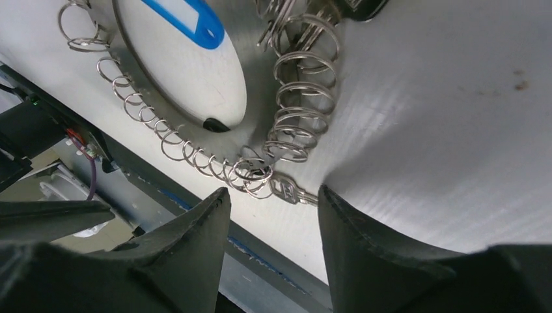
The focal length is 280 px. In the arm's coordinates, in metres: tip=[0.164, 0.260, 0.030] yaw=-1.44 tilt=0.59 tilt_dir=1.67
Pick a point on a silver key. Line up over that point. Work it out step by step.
Silver key: at (284, 188)
Where the gripper would land: (283, 172)
Offset right in the picture ≈ 0.001 m
Offset up in the picture ≈ -0.015 m
Picture right, in the arm's axes = (cos(yaw), sin(yaw)) = (cos(-1.44), sin(-1.44)) = (0.130, -0.991)
Picture up, in the arm's axes = (-sin(yaw), cos(yaw)) = (0.991, 0.130)
Move = offset right * picture right + offset up * picture up = 0.001 * (0.130, -0.991) + (-0.015) * (0.991, 0.130) = (-0.015, -0.003) m
New position = tip + move = (0.164, 0.260) + (-0.015, -0.003) = (0.149, 0.257) m
Distance to move = sqrt((-0.015)^2 + (-0.003)^2) = 0.015 m
Lined up before moving (within 0.02 m)? 0.015 < 0.02, so yes
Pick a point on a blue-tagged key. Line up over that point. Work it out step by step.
Blue-tagged key: at (189, 14)
Where the gripper would land: (283, 172)
Offset right in the picture ≈ -0.049 m
Offset up in the picture ≈ 0.075 m
Picture right, in the arm's axes = (cos(yaw), sin(yaw)) = (cos(-1.44), sin(-1.44)) = (0.130, -0.991)
Picture up, in the arm's axes = (-sin(yaw), cos(yaw)) = (0.991, 0.130)
Move = offset right * picture right + offset up * picture up = -0.049 * (0.130, -0.991) + 0.075 * (0.991, 0.130) = (0.068, 0.058) m
New position = tip + move = (0.164, 0.260) + (0.068, 0.058) = (0.232, 0.318) m
Distance to move = sqrt(0.068^2 + 0.058^2) = 0.089 m
Lined up before moving (within 0.02 m)? 0.089 >= 0.02, so no
